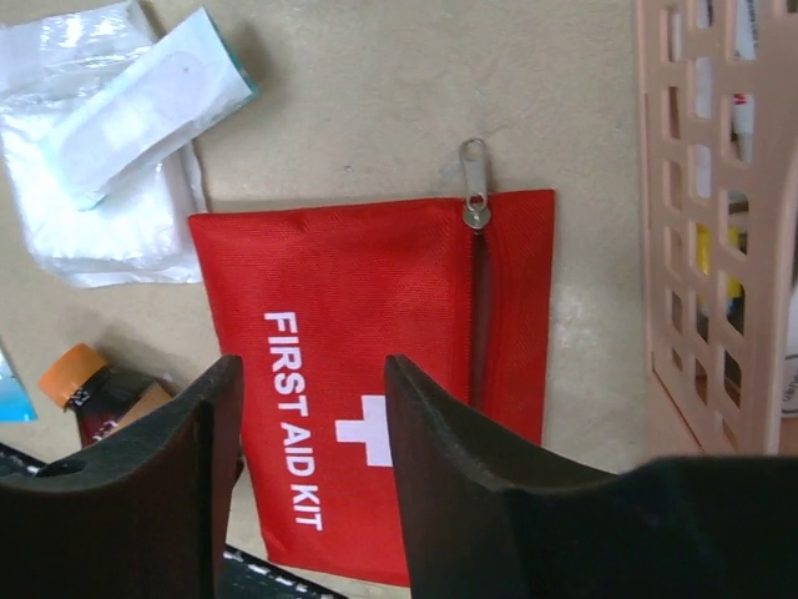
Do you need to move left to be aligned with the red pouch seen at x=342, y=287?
Nope.
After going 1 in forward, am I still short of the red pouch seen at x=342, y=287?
Yep.
